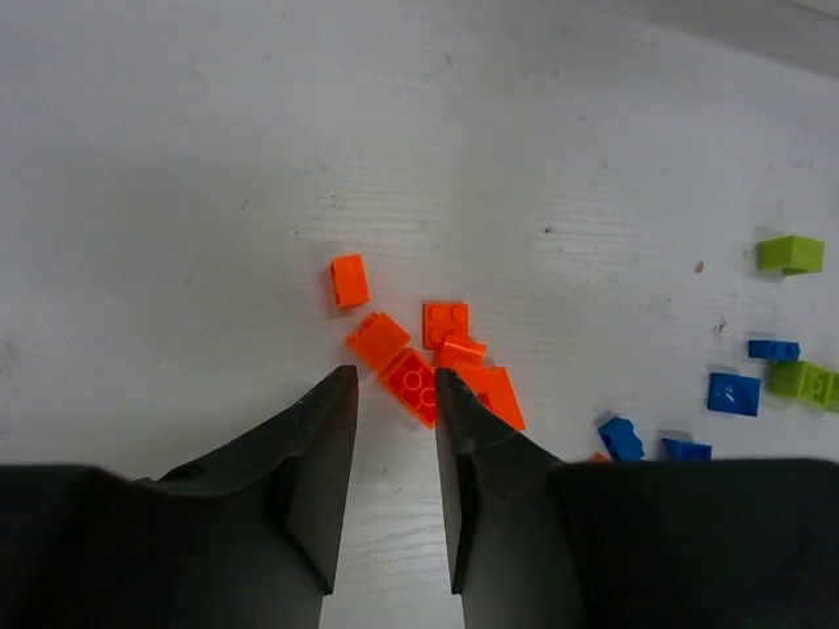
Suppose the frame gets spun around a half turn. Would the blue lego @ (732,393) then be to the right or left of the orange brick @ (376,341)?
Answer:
left
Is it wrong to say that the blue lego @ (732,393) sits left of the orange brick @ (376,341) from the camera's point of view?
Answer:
yes
